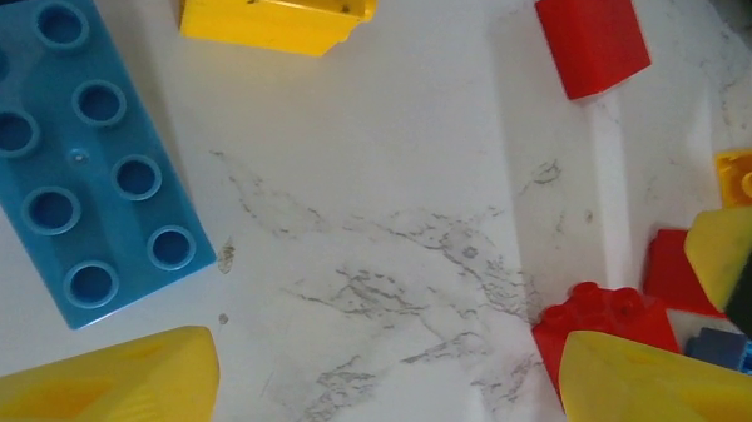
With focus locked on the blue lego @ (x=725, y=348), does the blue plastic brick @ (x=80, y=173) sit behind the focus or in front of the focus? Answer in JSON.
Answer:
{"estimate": "in front of the focus"}
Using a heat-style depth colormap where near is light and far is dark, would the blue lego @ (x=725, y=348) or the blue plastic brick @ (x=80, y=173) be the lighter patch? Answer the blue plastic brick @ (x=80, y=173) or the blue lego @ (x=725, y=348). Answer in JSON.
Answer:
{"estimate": "the blue plastic brick"}
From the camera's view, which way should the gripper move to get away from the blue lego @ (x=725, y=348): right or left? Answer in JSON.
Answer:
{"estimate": "left"}
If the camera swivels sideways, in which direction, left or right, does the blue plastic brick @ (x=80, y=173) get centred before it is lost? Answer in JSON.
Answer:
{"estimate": "left"}
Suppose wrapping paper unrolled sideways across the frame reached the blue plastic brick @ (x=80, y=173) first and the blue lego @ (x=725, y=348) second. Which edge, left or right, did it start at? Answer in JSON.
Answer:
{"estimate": "left"}
